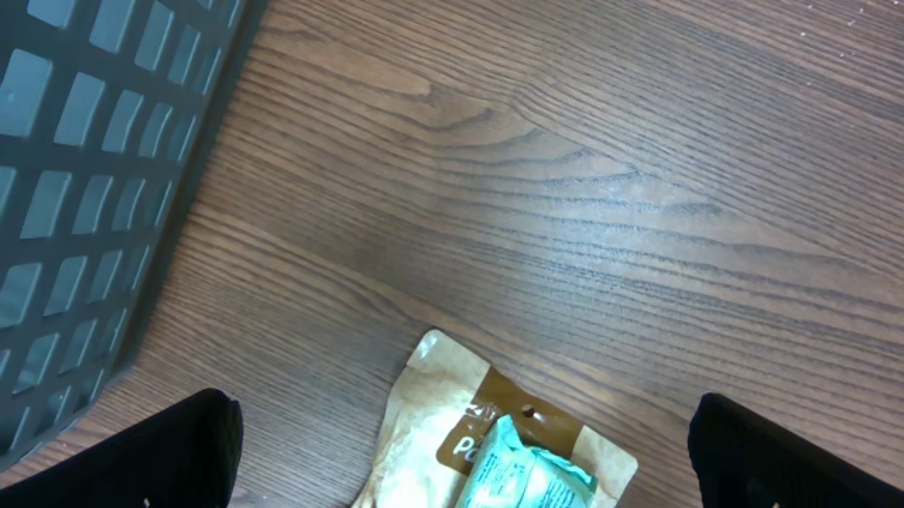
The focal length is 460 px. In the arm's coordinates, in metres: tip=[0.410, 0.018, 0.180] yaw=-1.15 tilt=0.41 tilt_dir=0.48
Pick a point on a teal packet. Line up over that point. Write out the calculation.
Teal packet: pixel (523, 477)
Going straight down, the gripper lands at: (462, 297)
Offset right in the image ≈ 0.034 m
Offset up in the image ≈ -0.093 m
Image right, in the arm's axes = (cos(yaw), sin(yaw)) = (cos(-1.15), sin(-1.15)) = (0.408, -0.913)
Image up, in the arm's axes = (-sin(yaw), cos(yaw)) = (0.913, 0.408)
Move = offset right · image right + offset up · image up = 0.034 · (0.408, -0.913) + (-0.093) · (0.913, 0.408) = (-0.071, -0.069) m
Goal = tip + move = (0.410, 0.018) + (-0.071, -0.069) = (0.339, -0.051) m
Distance to move = √((-0.071)² + (-0.069)²) = 0.099 m
Lined up to begin with (within 0.02 m)? 0.099 ≥ 0.02, so no
